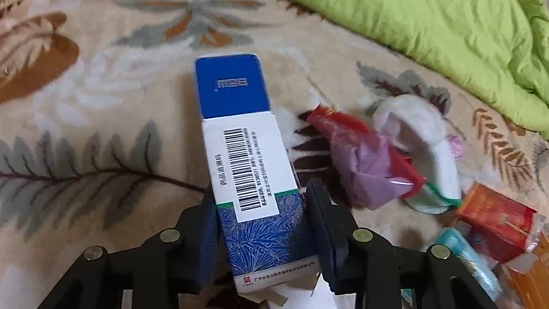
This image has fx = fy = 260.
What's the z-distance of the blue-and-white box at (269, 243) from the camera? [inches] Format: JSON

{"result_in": 3.6}

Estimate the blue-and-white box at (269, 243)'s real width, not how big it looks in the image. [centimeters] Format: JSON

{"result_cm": 3.3}

